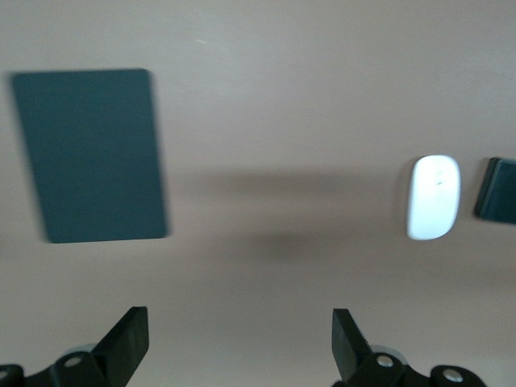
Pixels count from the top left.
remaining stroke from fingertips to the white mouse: 0.235 meters
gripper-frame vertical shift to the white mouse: 0.042 meters up
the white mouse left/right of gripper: right
